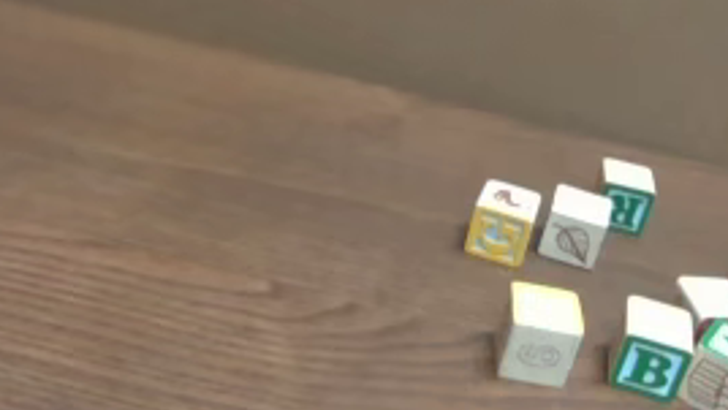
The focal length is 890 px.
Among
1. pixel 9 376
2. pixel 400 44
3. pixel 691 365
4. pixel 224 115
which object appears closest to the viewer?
pixel 9 376

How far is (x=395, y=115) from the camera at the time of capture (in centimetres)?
58.8

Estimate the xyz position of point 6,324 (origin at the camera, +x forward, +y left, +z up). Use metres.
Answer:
(0.358, 0.141, -0.047)

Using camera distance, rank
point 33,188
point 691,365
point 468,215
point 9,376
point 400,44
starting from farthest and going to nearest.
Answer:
point 400,44 > point 468,215 > point 33,188 > point 691,365 > point 9,376

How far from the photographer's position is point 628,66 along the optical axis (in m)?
0.602

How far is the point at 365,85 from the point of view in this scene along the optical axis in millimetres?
624

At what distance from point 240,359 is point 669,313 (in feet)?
0.618

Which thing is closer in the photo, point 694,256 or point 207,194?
point 207,194

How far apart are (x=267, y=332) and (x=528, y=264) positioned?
15.1 centimetres

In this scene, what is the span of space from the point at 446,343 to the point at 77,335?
154mm

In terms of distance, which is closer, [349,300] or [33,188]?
[349,300]

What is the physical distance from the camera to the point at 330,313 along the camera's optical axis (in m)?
0.398

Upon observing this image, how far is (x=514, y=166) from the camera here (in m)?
0.554

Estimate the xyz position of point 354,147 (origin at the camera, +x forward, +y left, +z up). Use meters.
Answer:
(0.539, 0.005, 0.035)

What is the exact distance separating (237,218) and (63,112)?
13.7 centimetres

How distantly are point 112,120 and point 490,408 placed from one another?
0.284 m

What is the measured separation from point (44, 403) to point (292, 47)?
1.269 ft

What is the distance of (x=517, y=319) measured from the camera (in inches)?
14.37

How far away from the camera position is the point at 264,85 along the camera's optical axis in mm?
596

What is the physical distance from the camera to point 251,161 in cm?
50.4

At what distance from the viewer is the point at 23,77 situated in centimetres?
54.6

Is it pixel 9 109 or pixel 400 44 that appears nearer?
pixel 9 109

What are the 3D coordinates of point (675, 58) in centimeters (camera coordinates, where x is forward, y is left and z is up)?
(59.1, -21.3, 10.1)
